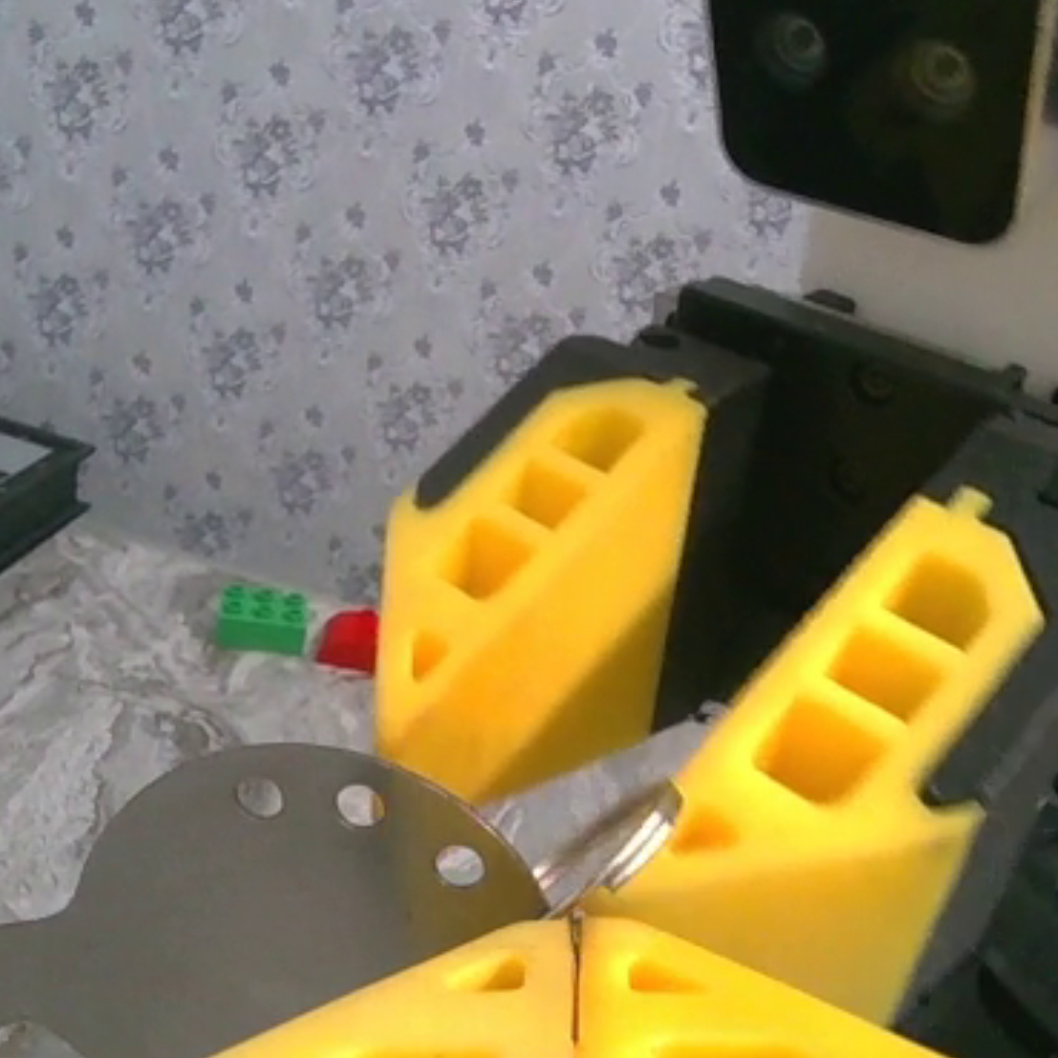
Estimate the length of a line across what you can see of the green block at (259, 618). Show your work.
Physical size ≈ 4.9 cm
Opposite edges: (218, 614), (309, 624)
Size in pixels = √((309 - 218)² + (624 - 614)²) = 92 px
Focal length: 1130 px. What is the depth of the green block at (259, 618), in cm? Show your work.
Distance = focal length × physical size / size in pixels = 1130 × 4.9 / 92 = 60.2 cm
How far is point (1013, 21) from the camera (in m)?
0.114
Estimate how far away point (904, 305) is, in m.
0.159
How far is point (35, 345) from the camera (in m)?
0.723
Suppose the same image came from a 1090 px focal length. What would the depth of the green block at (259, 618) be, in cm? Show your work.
Distance = focal length × physical size / size in pixels = 1090 × 4.9 / 92 = 58.1 cm
